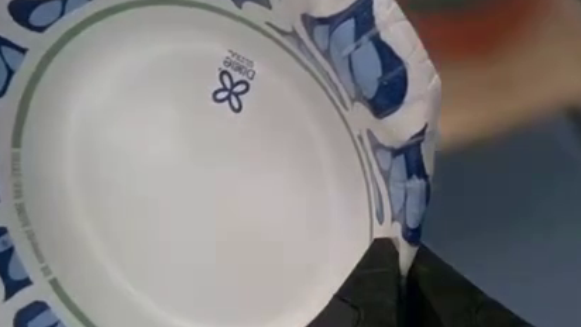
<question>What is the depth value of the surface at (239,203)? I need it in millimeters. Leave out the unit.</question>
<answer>143</answer>
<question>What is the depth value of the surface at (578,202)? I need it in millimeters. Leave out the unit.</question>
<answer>336</answer>
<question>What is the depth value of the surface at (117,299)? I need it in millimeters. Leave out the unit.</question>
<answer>151</answer>
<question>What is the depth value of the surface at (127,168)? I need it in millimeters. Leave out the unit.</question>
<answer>154</answer>
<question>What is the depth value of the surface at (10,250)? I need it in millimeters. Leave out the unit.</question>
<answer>152</answer>
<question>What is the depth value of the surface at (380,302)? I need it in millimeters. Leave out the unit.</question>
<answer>70</answer>
